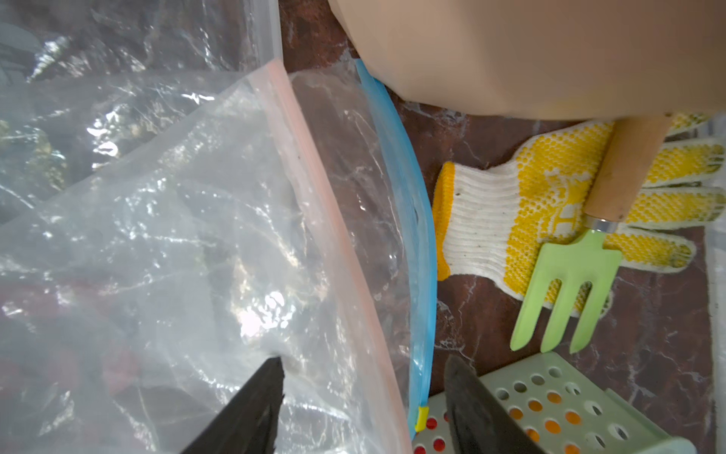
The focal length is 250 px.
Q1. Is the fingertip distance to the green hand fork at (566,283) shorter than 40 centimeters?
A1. yes

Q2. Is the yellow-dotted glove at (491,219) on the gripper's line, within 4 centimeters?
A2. no

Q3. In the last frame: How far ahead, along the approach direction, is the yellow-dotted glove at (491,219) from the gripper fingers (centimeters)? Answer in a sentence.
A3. Looking down the gripper's axis, the fingertips are behind the yellow-dotted glove at (491,219) by 9.1 centimeters.

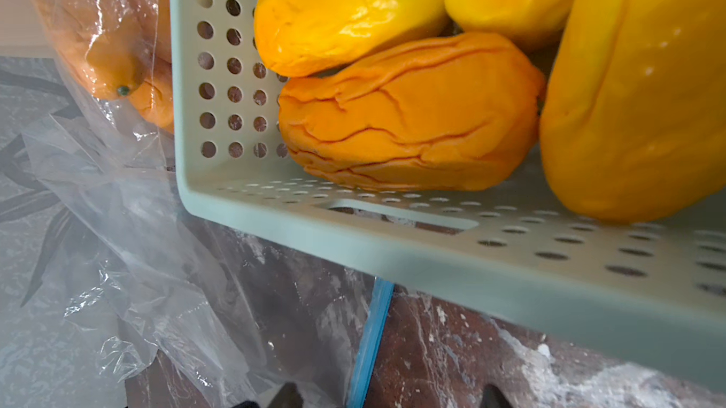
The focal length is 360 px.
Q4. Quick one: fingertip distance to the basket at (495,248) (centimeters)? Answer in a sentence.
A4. The Euclidean distance from the gripper fingertips to the basket at (495,248) is 4.6 centimeters.

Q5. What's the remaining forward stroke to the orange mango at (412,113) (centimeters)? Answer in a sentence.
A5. In the gripper's forward direction, the gap from the tips to the orange mango at (412,113) measures 5.6 centimeters.

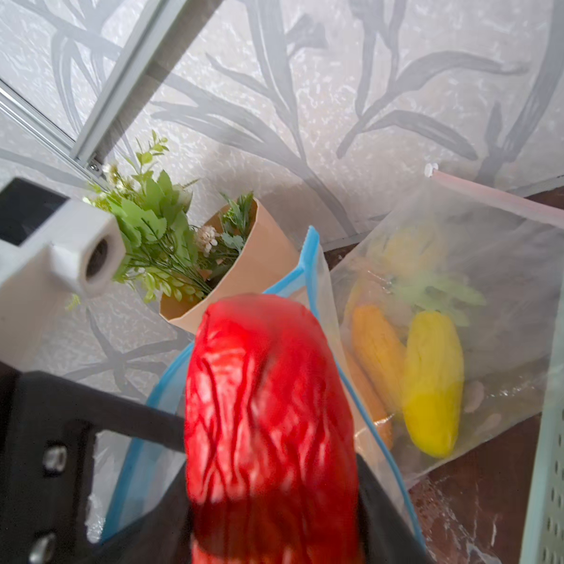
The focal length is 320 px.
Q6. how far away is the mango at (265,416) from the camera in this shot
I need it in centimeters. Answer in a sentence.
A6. The camera sees the mango at (265,416) at a depth of 7.4 centimeters.

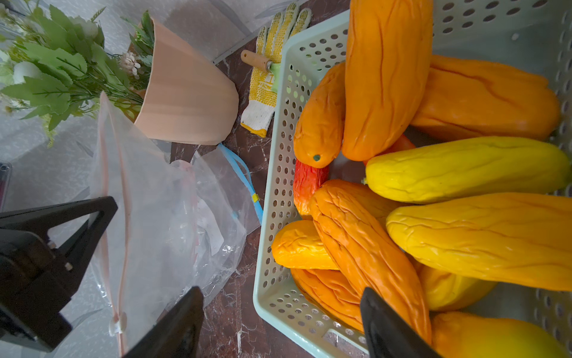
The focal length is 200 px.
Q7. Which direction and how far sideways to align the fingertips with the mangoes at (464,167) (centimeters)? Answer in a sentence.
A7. The arm's lateral step to align the jaws with the mangoes at (464,167) is 13.5 centimeters right.

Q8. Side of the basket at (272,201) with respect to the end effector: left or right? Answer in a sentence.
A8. With the gripper as reference, the basket at (272,201) sits to the left.

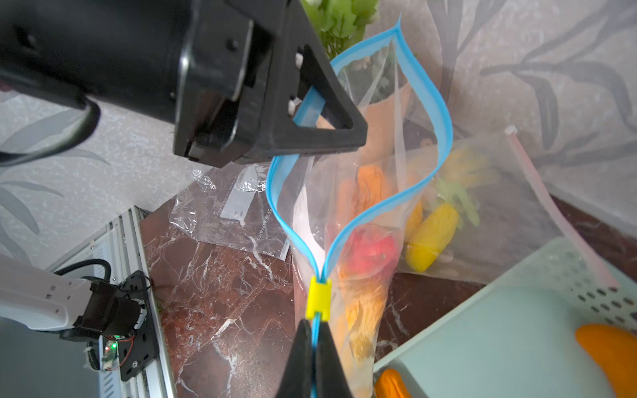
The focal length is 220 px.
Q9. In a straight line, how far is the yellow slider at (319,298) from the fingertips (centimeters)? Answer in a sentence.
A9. The straight-line distance between the gripper tips and the yellow slider at (319,298) is 1.9 centimeters.

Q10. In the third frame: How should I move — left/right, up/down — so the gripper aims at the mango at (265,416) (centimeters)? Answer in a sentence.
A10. Lining the jaws up with the mango at (265,416) requires a translation of 0.2 centimeters left and 2.9 centimeters up.

